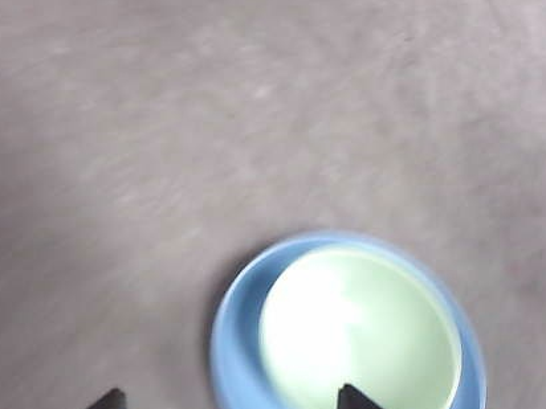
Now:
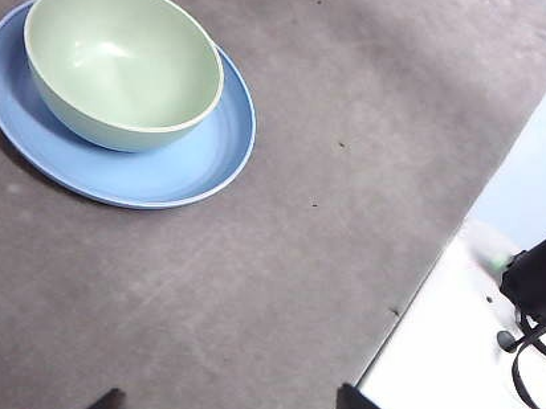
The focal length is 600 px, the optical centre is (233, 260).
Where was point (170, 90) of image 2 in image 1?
[391, 351]
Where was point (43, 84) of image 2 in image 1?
[269, 370]
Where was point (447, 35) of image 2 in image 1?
out of view
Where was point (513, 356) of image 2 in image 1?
out of view
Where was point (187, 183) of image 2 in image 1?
out of view
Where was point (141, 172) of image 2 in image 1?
out of view
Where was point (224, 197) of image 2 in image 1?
out of view
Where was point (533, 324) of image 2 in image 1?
out of view
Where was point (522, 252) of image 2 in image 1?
out of view
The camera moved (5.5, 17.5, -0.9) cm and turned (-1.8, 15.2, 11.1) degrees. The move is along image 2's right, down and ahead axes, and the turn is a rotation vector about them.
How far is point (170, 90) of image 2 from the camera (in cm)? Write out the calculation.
In image 1: (391, 351)
Lens distortion: small
With the camera's turn undone = (391, 351) rotated by (1.8, -15.2, -11.1) degrees = (241, 313)
Shift in y = 313 - 90 = 223 px
Pixels from centre = 313 - 260 = 53 px
Depth = (focal length * move down - pixels from centre * move ahead) / shift = (600 * 17.5 - 53 * (-0.9)) / 223 = (10500 - (-47.7)) / 223 = 10547.7 / 223 = 47.3 cm
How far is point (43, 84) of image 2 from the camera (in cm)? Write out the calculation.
In image 1: (269, 370)
Lens distortion: small
With the camera's turn undone = (269, 370) rotated by (1.8, -15.2, -11.1) degrees = (128, 359)
Shift in y = 359 - 84 = 275 px
Pixels from centre = 359 - 260 = 99 px
Depth = (focal length * move down - pixels from centre * move ahead) / shift = (600 * 17.5 - 99 * (-0.9)) / 275 = (10500 - (-89.1)) / 275 = 10589.1 / 275 = 38.5 cm
